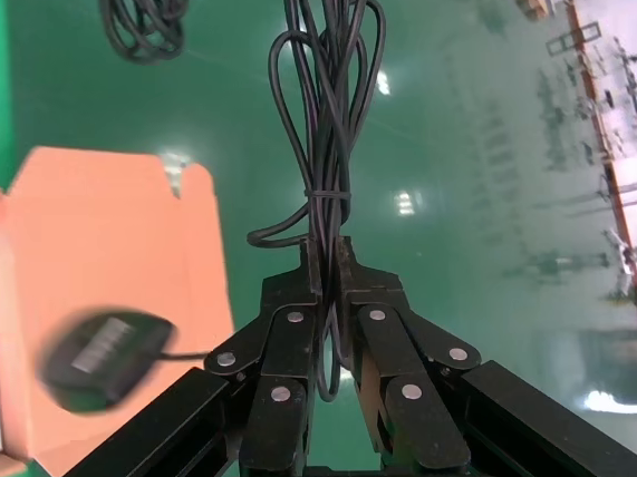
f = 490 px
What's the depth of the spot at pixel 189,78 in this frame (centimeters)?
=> 68cm
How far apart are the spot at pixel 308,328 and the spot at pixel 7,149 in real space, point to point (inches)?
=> 19in
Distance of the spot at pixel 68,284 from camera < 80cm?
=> yep
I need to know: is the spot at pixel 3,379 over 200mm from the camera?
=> yep
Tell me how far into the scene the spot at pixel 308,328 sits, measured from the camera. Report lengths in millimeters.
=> 112mm
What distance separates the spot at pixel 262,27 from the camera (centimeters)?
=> 83cm
